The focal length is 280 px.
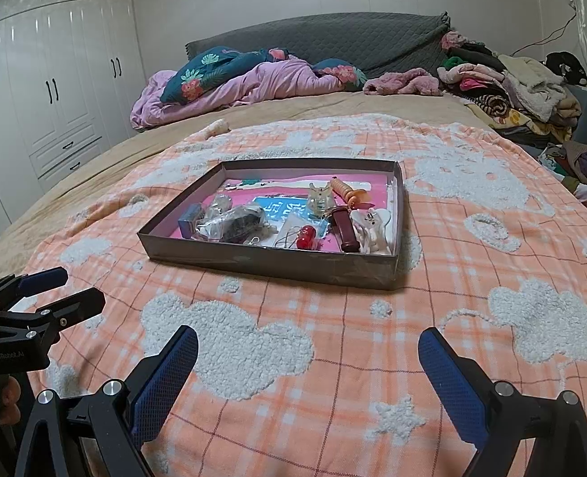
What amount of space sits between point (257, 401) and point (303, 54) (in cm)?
216.6

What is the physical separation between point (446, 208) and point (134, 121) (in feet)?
6.154

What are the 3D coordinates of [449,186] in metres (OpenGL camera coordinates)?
(0.240, 0.085, -0.375)

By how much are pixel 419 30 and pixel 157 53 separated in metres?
2.450

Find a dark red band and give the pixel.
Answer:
(343, 225)

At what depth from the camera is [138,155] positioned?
3.001 feet

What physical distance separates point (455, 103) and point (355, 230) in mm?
1226

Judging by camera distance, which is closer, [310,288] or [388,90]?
[310,288]

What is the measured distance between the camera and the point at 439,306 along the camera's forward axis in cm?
20.5

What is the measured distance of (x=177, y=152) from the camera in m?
0.724

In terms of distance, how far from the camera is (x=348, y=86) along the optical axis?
1383mm

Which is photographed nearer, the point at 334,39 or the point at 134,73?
the point at 334,39

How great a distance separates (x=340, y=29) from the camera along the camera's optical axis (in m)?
1.587

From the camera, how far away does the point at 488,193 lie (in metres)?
0.344

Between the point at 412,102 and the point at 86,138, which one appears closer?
the point at 412,102

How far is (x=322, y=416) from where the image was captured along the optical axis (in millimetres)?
158

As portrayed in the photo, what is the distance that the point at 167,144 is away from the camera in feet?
3.088

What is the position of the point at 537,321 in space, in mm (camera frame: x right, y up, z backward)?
(221, -72, -167)
